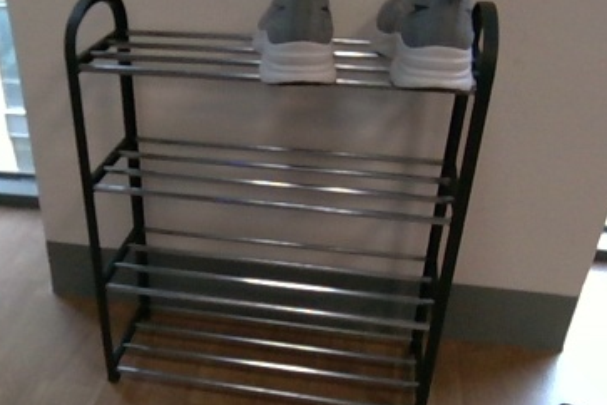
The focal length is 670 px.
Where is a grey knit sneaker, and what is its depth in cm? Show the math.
Location: (295, 30)
Opposite edges: (259, 24), (332, 21)
Span in pixels = √((332 − 259)² + (24 − 21)²) = 73 px
Actual span ≈ 7.3 cm
Distance from the camera = focal length × actual span ÷ span in pixels = 670 × 7.3 ÷ 73 = 67.0 cm
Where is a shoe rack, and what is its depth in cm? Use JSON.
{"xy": [276, 332], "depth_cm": 112.0}
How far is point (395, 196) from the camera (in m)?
1.02
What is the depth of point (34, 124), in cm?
107.7
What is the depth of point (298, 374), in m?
1.01
